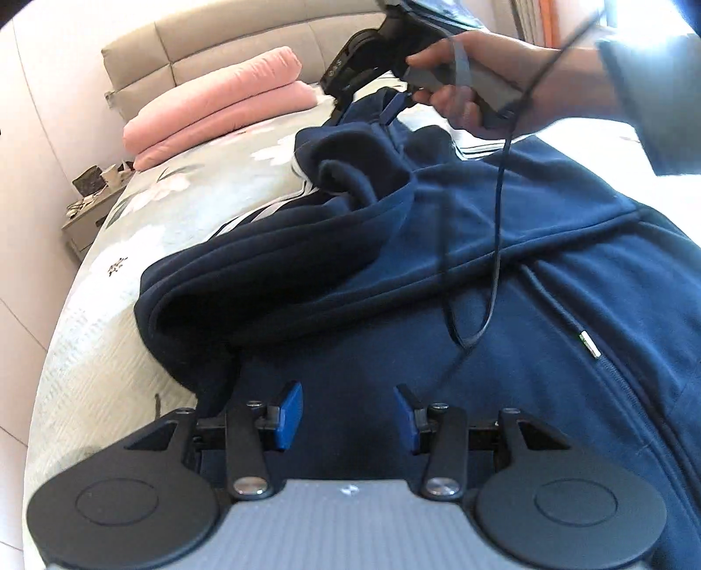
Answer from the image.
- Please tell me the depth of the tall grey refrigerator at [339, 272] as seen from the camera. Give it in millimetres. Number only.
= not in this picture
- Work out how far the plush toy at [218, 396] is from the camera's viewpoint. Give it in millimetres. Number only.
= no plush toy in view
- Depth reading at the hoodie at [438, 272] in millimetres? Number only.
= 225
- Is it the case that pixel [431, 252] lies farther from the camera than pixel [193, 430]? True or false?
= true
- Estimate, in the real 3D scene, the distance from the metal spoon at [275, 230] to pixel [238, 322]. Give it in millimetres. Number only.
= not in view
- Is pixel [334, 400] nearer the camera than pixel [535, 247], or is it the reverse?
= pixel [334, 400]
